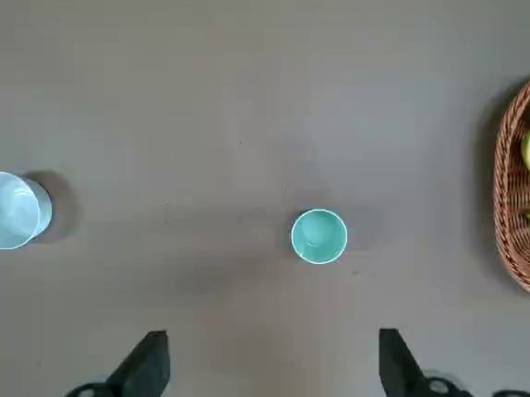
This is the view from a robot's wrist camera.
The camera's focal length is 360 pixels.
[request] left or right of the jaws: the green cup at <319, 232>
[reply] Right, no doubt.
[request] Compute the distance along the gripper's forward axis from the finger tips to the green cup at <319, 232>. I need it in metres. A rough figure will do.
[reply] About 0.40 m along the axis.
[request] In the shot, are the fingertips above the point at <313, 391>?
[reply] Yes.
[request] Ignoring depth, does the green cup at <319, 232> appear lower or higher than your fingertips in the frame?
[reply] The green cup at <319, 232> is higher in the frame.
